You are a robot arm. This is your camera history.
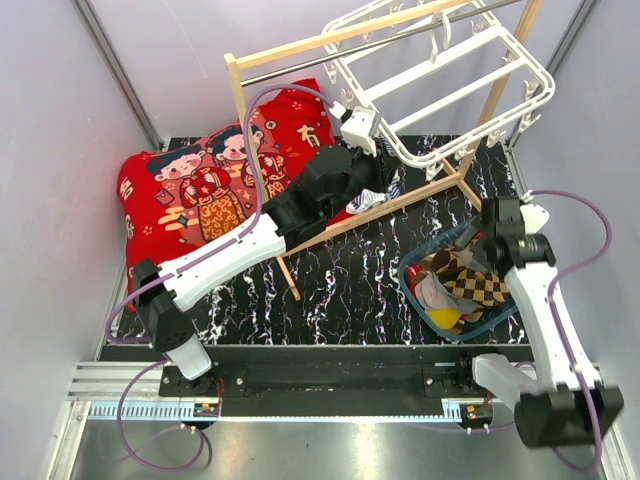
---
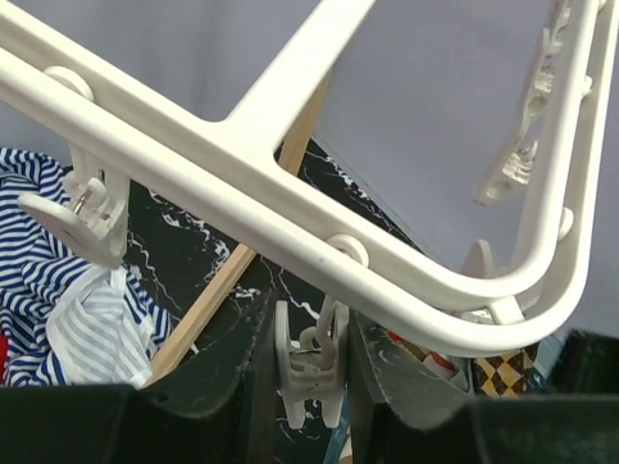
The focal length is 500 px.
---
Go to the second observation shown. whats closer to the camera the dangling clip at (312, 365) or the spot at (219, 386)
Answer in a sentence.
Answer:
The nearer to the camera, of the dangling clip at (312, 365) and the spot at (219, 386), is the spot at (219, 386).
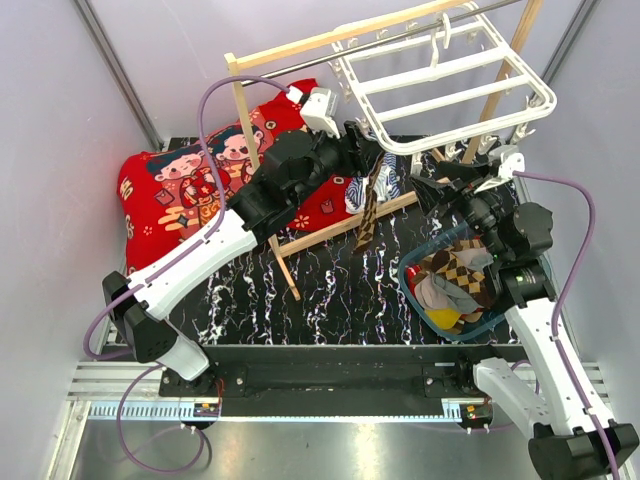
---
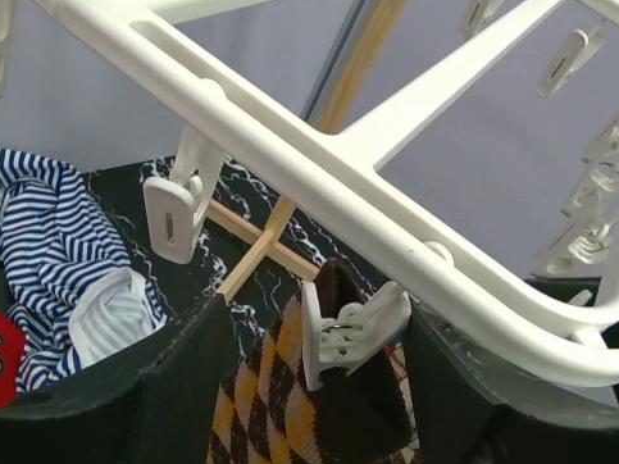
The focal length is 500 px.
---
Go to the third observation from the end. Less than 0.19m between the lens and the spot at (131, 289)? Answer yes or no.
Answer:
no
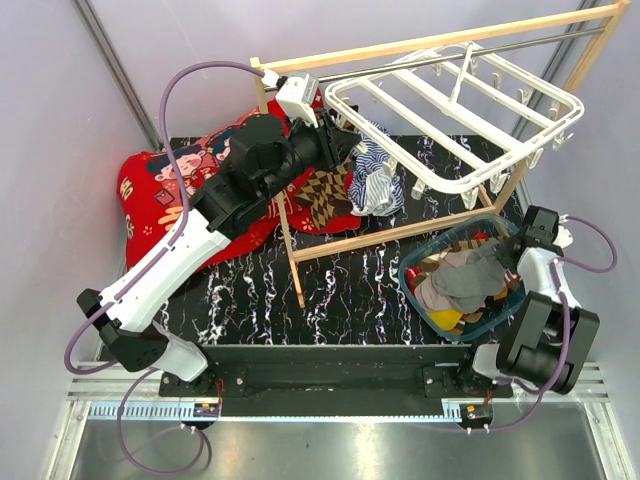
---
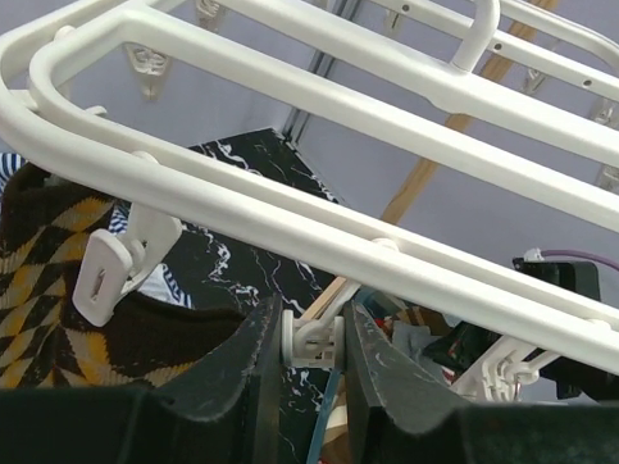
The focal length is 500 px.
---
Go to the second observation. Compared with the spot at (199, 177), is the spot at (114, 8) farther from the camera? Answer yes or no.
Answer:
yes
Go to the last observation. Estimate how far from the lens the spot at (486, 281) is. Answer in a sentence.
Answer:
The spot at (486, 281) has a depth from the camera of 0.146m.
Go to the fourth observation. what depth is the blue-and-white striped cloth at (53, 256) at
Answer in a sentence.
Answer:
The camera depth at the blue-and-white striped cloth at (53, 256) is 0.529m.
